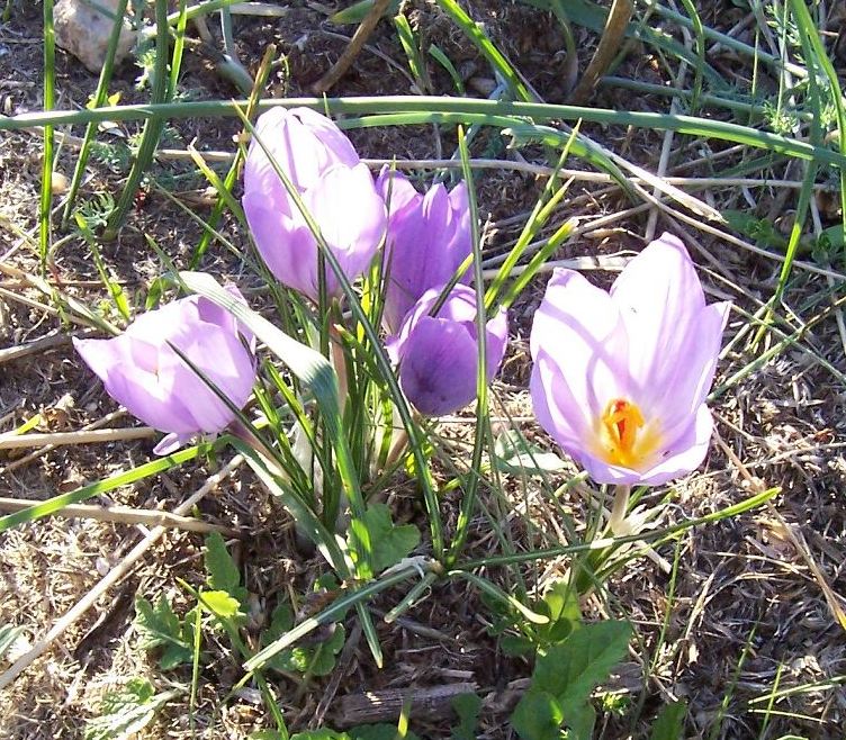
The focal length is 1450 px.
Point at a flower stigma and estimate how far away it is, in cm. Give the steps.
Location: (627, 435)
Opposite edges: (610, 400), (641, 466)
Size in the image = √((641 − 610)² + (466 − 400)²) = 73 px
Real size ≈ 1.4 cm
Depth = focal length × real size ÷ size in the image = 1450 × 1.4 ÷ 73 = 27.8 cm
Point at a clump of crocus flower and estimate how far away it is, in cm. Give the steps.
Location: (629, 367)
Opposite edges: (618, 481), (651, 243)
Size in the image = √((651 − 618)² + (481 − 243)²) = 240 px
Real size ≈ 4.5 cm
Depth = focal length × real size ÷ size in the image = 1450 × 4.5 ÷ 240 = 27.2 cm
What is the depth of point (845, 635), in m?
0.314
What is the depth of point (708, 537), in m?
0.327
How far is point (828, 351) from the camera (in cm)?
35.3
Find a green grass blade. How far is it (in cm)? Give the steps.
Location: (480, 364)
Opposite edges: (453, 560), (464, 135)
Size in the image = √((464 − 453)² + (560 − 135)²) = 425 px
Real size ≈ 7.8 cm
Depth = focal length × real size ÷ size in the image = 1450 × 7.8 ÷ 425 = 26.6 cm
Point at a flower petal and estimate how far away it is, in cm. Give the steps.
Location: (658, 309)
Opposite edges: (647, 395), (666, 233)
Size in the image = √((666 − 647)² + (395 − 233)²) = 163 px
Real size ≈ 3.0 cm
Depth = focal length × real size ÷ size in the image = 1450 × 3.0 ÷ 163 = 26.7 cm
